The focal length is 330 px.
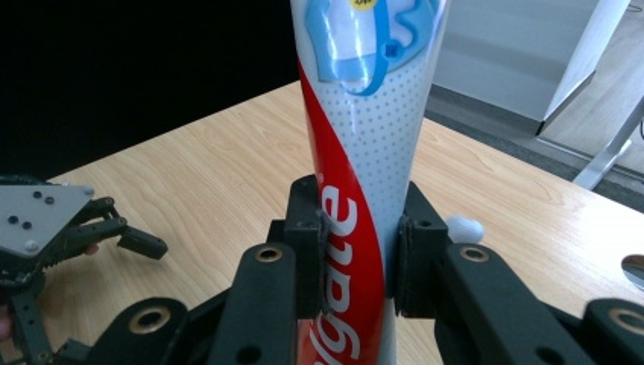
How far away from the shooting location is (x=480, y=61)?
1.52 metres

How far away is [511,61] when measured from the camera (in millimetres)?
1423

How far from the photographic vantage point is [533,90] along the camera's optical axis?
4.640 feet

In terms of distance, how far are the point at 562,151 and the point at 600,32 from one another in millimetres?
572

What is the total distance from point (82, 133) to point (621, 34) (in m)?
3.29

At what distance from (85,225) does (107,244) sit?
0.286 ft

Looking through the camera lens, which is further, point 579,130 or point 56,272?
point 579,130

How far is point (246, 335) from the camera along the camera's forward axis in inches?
1.93

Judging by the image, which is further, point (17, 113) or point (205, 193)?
point (17, 113)

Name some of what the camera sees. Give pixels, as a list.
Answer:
- tube (363, 152)

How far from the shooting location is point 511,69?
1.44 metres

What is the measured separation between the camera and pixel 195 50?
0.74m

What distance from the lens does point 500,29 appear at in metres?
1.39

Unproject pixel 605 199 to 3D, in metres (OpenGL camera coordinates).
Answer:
(0.319, -0.020, -0.368)

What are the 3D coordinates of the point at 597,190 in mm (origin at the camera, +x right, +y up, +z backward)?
(1022, -33, -1212)

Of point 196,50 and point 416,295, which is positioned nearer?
point 416,295

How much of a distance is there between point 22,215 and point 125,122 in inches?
22.87

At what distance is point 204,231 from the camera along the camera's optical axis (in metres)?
0.35
